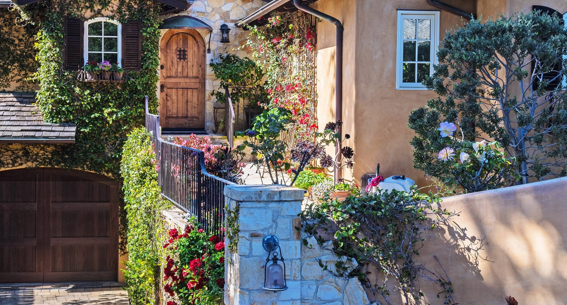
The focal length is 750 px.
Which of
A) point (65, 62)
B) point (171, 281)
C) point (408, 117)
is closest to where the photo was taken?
point (171, 281)

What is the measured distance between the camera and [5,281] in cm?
1569

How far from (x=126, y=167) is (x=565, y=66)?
7928 millimetres

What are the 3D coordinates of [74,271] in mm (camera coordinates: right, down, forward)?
(-4507, 2577, 15943)

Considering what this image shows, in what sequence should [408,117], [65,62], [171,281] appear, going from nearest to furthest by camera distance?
1. [171,281]
2. [408,117]
3. [65,62]

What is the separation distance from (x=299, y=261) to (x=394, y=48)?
573cm

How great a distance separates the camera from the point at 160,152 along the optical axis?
35.4 feet

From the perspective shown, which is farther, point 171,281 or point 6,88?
point 6,88

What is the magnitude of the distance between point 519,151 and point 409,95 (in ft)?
10.2

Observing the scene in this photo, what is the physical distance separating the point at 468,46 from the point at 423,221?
9.37ft

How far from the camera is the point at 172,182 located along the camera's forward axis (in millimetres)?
9948

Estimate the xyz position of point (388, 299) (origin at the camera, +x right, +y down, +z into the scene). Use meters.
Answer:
(0.95, 1.34, 6.98)

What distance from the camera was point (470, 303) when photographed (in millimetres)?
6962

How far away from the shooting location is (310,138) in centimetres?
1313

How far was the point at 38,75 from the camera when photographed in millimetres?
15324

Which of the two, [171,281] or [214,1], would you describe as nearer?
[171,281]

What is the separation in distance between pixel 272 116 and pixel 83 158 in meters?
7.18

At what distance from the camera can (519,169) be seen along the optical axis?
28.8 ft

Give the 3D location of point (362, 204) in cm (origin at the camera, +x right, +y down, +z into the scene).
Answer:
(71, 48, 694)

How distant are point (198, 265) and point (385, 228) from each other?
212cm

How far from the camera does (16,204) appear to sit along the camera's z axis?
15.7 m

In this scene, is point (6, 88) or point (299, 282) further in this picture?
point (6, 88)

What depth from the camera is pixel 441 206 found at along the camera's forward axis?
23.0ft
